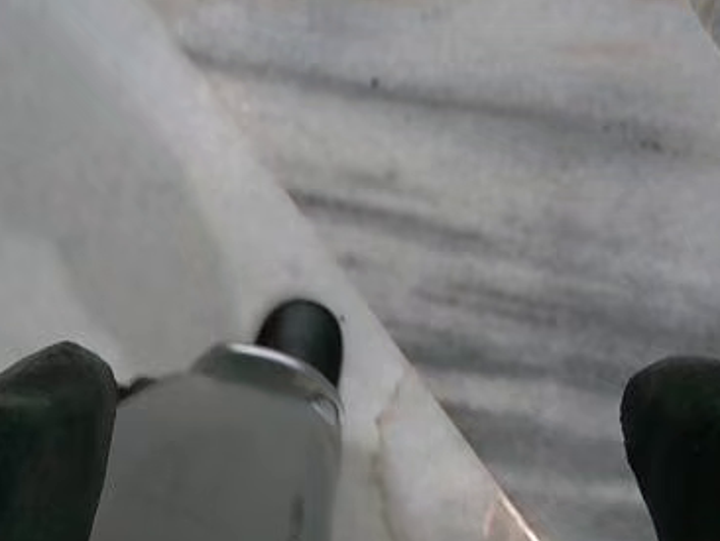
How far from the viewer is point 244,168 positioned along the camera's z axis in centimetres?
58.7

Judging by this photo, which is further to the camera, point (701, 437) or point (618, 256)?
point (618, 256)

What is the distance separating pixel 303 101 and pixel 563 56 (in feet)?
0.622

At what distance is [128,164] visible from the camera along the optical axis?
1.909 ft

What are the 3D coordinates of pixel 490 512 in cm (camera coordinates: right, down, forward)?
(9.8, 18.3, 59.8)

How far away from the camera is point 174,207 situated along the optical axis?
584 millimetres

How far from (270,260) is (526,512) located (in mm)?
270

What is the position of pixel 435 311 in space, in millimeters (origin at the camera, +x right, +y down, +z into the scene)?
(55, 31, 594)

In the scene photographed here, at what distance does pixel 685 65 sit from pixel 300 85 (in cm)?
27.8

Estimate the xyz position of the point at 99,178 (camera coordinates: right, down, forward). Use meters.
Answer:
(-0.192, -0.068, 0.580)

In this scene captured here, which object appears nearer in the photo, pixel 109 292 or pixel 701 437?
pixel 701 437

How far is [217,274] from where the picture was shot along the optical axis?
586 mm

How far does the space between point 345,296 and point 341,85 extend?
0.152m

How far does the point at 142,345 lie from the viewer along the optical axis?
1.911ft

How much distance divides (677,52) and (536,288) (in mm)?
196

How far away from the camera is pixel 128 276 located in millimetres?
582

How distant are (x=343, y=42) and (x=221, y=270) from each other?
18.7 cm

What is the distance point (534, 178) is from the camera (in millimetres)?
598

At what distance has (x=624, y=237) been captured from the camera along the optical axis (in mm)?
603

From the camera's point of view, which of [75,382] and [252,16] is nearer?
[75,382]

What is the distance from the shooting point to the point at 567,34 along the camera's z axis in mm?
599
